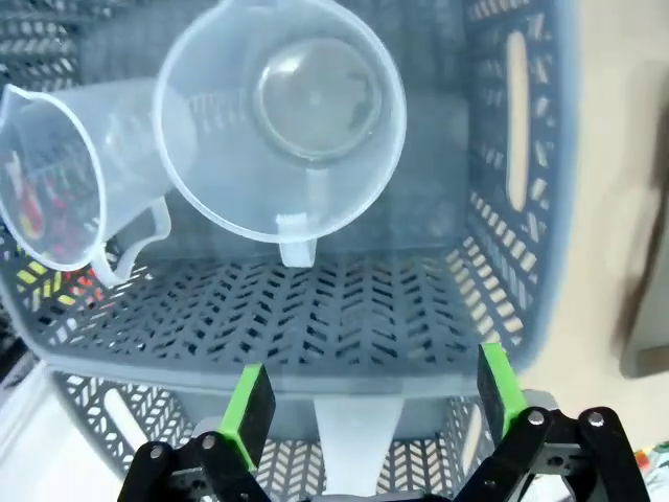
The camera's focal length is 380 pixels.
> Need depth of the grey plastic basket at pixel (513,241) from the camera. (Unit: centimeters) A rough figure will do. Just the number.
17
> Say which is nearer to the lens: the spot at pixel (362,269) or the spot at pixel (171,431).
spot at pixel (362,269)
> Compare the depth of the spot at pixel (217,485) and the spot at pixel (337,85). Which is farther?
spot at pixel (337,85)
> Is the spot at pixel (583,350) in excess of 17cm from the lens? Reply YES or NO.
YES
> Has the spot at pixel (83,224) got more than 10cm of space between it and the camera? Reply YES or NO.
YES
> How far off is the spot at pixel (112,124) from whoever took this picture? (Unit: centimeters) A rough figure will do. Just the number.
15
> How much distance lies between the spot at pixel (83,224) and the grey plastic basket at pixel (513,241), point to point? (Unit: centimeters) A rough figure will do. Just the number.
24
